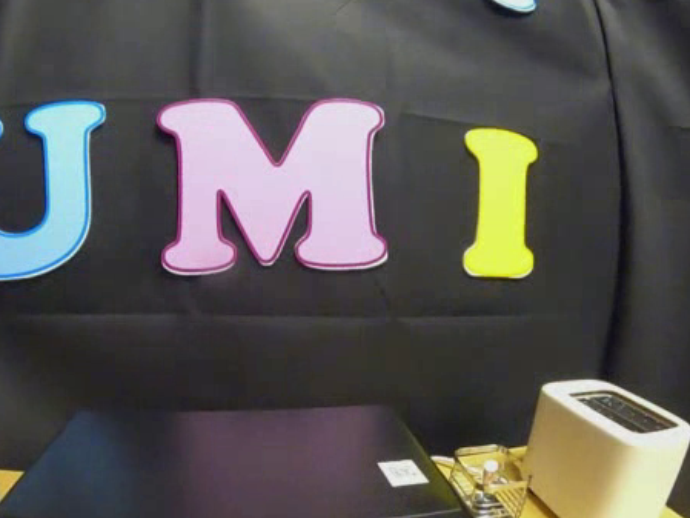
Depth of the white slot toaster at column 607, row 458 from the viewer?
45.7cm
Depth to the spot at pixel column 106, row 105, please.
69.9cm
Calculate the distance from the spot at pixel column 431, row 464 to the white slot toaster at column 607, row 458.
26.0cm
